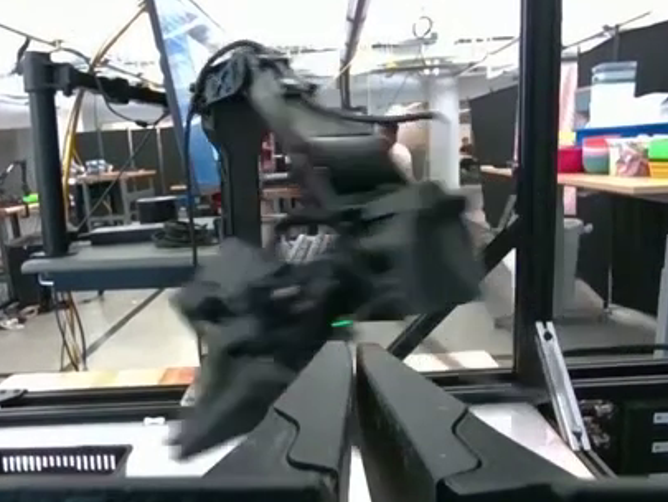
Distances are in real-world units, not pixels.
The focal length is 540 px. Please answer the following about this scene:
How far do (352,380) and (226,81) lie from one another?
1.615 feet

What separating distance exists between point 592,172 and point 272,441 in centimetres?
262.3

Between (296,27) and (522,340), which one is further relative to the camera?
(296,27)

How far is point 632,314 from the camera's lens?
3331mm

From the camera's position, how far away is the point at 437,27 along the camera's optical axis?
4.965 meters

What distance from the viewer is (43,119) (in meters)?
1.011

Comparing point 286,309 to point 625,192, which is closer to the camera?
point 286,309

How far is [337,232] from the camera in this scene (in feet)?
1.229

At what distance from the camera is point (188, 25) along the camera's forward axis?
1.088 m

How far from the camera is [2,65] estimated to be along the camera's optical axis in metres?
4.528

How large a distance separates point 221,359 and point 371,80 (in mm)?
5090

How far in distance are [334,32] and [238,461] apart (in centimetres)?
506.1

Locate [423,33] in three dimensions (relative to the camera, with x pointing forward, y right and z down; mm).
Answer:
(4990, 801, -1974)

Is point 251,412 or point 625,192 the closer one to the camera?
point 251,412

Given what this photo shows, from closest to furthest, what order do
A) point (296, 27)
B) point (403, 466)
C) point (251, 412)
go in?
point (403, 466) → point (251, 412) → point (296, 27)

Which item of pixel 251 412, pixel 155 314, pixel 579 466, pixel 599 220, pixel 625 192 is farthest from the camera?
pixel 155 314

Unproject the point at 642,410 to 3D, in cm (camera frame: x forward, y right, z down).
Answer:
(67.1, 38.1, 19.8)

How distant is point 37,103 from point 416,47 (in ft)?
14.858

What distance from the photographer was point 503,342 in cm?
304.4

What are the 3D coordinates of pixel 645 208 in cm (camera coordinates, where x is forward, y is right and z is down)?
(302.3, 170.6, -22.8)

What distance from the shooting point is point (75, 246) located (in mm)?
1130

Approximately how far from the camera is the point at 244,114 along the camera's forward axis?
1.909 ft

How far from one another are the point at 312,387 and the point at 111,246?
116.9 cm
